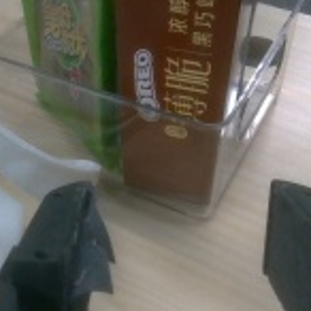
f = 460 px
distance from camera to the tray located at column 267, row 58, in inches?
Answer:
The camera is 10.6in from the tray located at column 267, row 58.
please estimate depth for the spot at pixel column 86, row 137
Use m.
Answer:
About 0.282m.
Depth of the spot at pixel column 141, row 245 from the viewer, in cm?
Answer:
26.8cm from the camera.
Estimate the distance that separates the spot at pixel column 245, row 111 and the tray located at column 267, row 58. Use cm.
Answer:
approx 3.3cm
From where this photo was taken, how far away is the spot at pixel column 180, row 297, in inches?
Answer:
It's roughly 9.6in from the lens.
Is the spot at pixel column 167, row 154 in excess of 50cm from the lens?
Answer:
no
